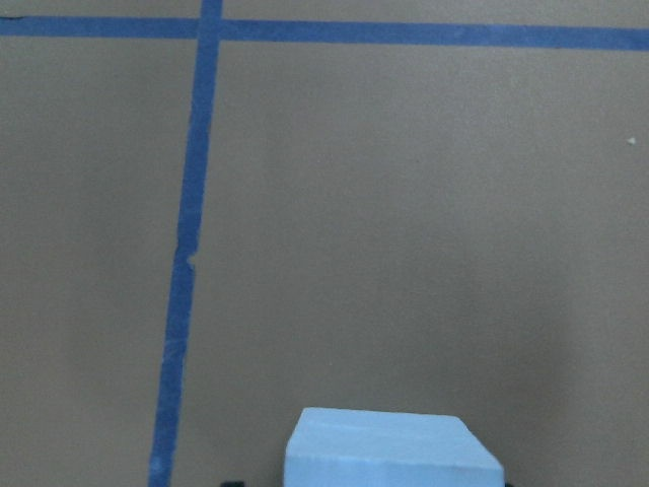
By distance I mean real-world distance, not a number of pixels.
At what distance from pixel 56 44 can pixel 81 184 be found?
0.074 metres

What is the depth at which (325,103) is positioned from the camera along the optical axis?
223 mm

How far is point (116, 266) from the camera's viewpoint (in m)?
0.217

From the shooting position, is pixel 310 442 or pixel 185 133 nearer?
pixel 310 442

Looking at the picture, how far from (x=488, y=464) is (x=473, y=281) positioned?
0.082m

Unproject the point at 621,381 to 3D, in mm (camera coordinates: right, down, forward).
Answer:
(127, 60, 199)

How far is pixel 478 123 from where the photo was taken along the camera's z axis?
0.709ft

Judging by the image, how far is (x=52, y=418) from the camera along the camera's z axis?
210 millimetres

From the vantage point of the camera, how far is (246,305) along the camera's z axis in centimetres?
21.4

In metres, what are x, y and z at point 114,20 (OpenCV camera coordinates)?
(-0.105, -0.110, 0.233)

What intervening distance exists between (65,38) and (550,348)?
0.274 meters

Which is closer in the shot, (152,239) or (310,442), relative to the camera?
(310,442)

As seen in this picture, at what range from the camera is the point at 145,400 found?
207 millimetres

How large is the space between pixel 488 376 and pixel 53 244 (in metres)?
0.207

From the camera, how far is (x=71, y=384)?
211 mm

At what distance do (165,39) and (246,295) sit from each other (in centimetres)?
13.2

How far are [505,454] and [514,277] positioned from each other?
0.074 metres

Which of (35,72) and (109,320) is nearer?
(109,320)

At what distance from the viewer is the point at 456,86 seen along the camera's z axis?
218 mm

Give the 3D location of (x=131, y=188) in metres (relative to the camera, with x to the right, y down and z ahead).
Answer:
(-0.093, -0.026, 0.225)

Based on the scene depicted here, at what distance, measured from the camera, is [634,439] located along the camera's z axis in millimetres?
195

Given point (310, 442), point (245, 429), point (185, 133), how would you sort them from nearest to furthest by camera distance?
point (310, 442), point (245, 429), point (185, 133)

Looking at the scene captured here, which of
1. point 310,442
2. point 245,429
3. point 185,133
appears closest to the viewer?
point 310,442
